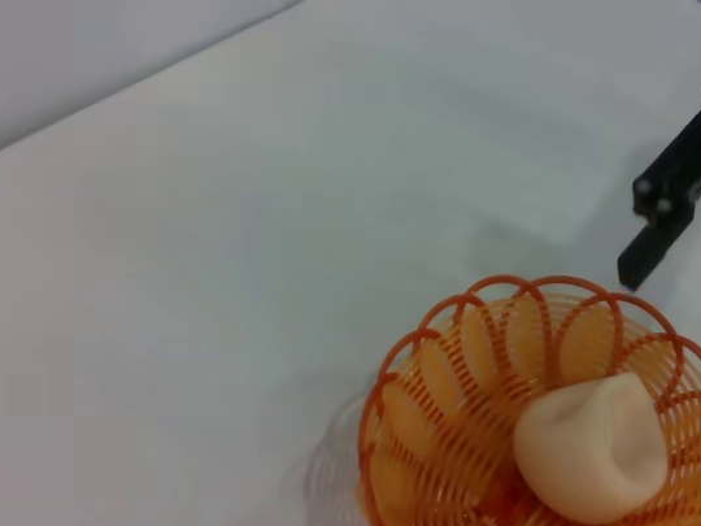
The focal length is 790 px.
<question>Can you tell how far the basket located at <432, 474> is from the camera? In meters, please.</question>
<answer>Estimated at 0.321 m.</answer>
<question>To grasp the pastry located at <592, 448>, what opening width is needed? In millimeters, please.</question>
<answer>The pastry located at <592, 448>: about 63 mm.</answer>
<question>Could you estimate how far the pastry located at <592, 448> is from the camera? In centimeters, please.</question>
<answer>The depth is 30.6 cm.</answer>
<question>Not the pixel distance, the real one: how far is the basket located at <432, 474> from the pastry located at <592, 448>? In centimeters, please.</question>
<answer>Roughly 6.4 cm in a straight line.</answer>
